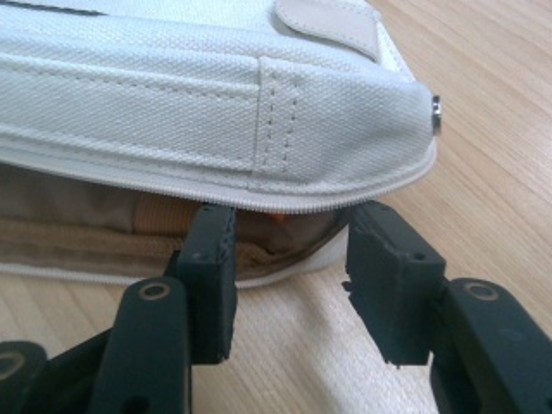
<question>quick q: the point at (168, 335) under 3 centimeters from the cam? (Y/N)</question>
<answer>N.</answer>
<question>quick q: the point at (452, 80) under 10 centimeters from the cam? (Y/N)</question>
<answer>N.</answer>
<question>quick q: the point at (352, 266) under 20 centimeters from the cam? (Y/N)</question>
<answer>Y.</answer>
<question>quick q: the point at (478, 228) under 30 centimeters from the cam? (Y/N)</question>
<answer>Y.</answer>
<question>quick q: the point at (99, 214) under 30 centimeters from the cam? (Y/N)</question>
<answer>Y.</answer>
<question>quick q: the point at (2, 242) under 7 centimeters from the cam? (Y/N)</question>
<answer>N.</answer>
